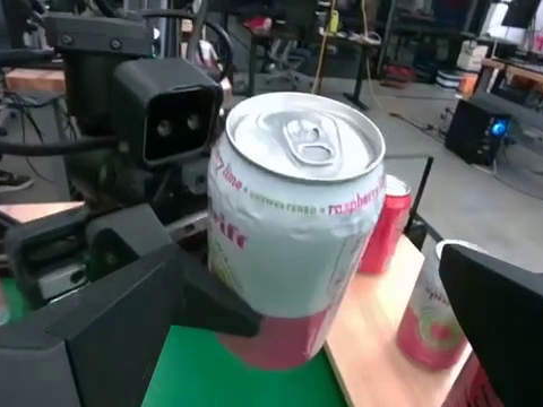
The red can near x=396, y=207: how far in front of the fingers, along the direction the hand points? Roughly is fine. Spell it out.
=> Thirty centimetres
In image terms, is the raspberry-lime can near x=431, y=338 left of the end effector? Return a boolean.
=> False
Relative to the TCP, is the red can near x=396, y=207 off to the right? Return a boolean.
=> True
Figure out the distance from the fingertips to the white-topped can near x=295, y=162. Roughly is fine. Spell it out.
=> Three centimetres
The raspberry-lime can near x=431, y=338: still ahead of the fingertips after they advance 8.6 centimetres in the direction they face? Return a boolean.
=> True
